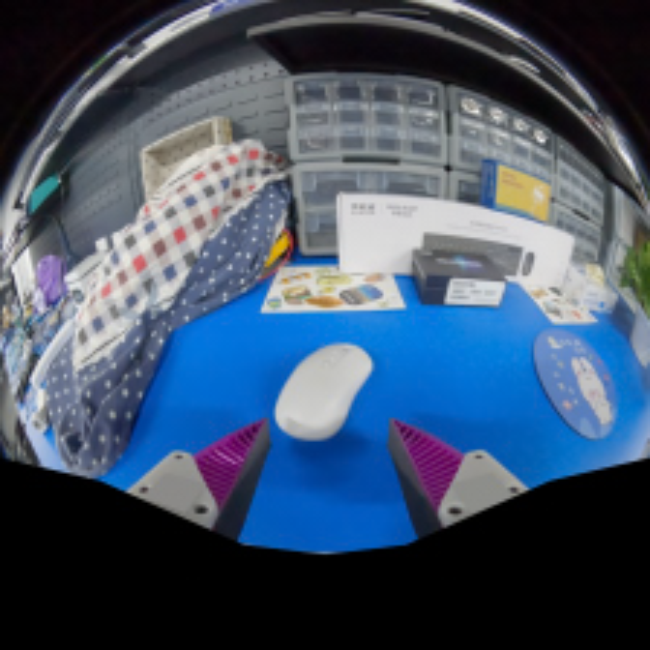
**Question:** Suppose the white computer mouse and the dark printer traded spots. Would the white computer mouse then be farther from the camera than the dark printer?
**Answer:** yes

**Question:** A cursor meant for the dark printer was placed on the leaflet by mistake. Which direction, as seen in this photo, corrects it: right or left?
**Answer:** right

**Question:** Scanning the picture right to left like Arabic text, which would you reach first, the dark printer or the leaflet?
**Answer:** the dark printer

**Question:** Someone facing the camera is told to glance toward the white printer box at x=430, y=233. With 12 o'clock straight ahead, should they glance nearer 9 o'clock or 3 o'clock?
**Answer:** 9 o'clock

